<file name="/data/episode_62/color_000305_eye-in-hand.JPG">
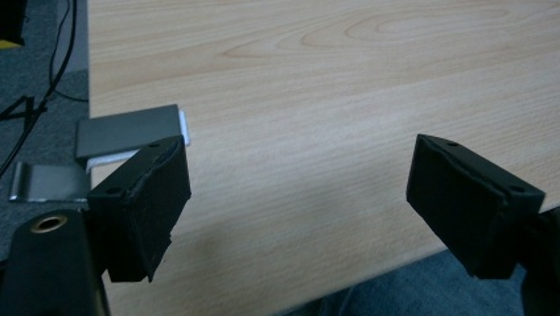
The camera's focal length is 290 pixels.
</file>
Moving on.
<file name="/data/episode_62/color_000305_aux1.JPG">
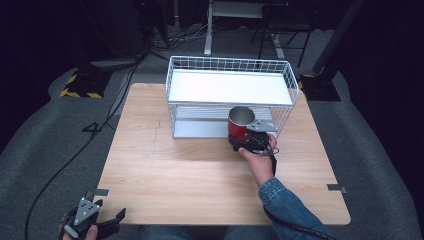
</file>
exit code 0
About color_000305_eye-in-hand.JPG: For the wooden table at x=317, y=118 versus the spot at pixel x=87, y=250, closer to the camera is the spot at pixel x=87, y=250.
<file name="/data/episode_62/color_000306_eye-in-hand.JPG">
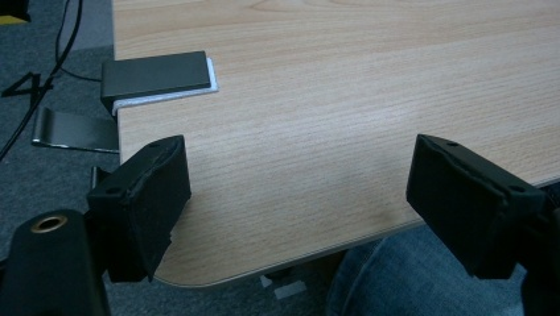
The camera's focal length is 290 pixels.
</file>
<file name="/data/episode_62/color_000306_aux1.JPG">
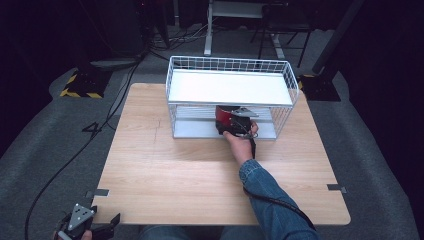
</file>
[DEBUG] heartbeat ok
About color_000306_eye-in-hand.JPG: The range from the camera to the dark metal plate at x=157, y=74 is 12.5 centimetres.
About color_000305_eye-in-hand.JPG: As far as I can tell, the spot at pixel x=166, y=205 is 8.0 centimetres from the camera.
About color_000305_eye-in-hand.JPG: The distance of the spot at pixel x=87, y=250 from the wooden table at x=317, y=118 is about 11.0 centimetres.
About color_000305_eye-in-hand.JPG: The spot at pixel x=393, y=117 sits 14.7 centimetres from the camera.
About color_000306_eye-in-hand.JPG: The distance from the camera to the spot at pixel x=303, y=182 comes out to 11.0 centimetres.
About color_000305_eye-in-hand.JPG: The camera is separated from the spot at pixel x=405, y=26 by 18.7 centimetres.
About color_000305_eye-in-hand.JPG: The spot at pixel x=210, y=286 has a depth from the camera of 10.3 centimetres.
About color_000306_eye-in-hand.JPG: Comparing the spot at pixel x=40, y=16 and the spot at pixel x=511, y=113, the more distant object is the spot at pixel x=40, y=16.
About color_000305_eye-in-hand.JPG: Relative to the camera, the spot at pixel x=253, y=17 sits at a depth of 17.9 centimetres.
